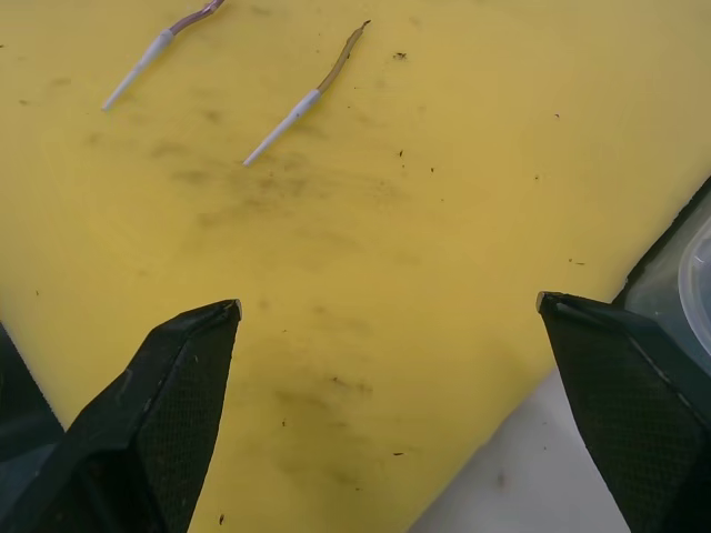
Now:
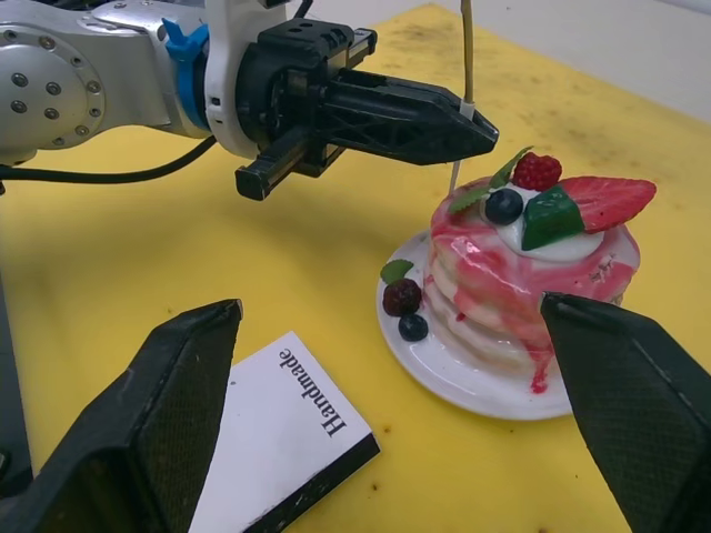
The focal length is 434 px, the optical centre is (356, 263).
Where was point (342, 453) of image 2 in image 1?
out of view
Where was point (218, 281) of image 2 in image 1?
out of view
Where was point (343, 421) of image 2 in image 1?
out of view
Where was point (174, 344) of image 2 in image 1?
on the gripper
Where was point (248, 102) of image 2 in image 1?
out of view
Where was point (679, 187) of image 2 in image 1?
out of view
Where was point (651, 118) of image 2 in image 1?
out of view
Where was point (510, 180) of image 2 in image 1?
out of view
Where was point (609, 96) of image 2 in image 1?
out of view
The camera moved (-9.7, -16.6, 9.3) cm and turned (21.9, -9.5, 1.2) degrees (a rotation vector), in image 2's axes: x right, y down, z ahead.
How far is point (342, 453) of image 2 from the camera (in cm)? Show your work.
In image 1: out of view, so can't triangulate
Depth by eye: about 17.6 cm
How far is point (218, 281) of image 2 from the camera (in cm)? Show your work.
In image 1: out of view, so can't triangulate
Depth by eye: about 25.3 cm
